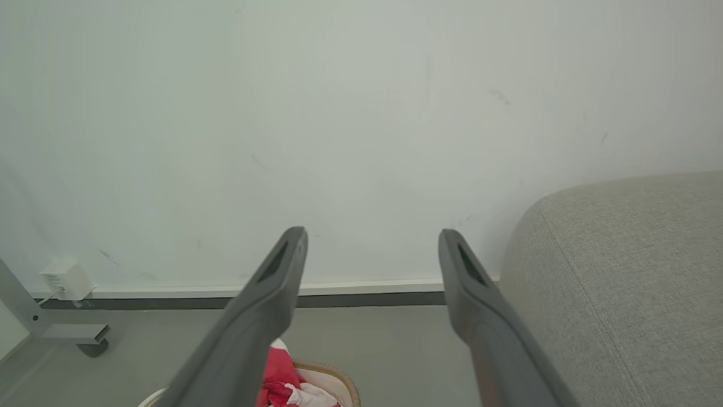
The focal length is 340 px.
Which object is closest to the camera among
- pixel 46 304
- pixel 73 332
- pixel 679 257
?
pixel 679 257

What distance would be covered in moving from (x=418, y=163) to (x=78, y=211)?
0.772 metres

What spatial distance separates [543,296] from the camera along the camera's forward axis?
33.5 centimetres

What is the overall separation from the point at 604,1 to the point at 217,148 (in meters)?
0.651

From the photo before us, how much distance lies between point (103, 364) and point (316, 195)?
2.080 ft

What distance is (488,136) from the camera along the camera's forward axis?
540 mm

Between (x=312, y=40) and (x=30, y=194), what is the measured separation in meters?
0.768

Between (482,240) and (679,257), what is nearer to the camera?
(679,257)

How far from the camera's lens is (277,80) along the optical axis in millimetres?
556

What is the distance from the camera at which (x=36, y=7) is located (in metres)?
0.562

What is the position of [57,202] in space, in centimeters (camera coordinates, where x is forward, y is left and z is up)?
(76.5, 69.2, 0.3)

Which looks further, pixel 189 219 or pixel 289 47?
pixel 189 219

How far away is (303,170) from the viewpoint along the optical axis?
62.5 cm

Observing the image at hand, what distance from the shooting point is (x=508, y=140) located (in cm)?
53.8

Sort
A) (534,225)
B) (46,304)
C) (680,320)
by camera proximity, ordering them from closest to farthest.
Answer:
1. (680,320)
2. (534,225)
3. (46,304)

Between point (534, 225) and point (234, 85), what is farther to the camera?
point (234, 85)

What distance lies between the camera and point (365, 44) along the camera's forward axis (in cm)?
50.8

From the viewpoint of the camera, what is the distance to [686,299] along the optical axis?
23.2 centimetres

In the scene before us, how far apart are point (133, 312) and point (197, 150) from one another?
0.545 m

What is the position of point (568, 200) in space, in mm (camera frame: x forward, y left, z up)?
(401, -257, 4)

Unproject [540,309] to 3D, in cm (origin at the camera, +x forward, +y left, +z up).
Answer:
(33.5, -18.7, -11.1)

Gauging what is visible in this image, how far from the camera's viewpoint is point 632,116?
1.598 feet
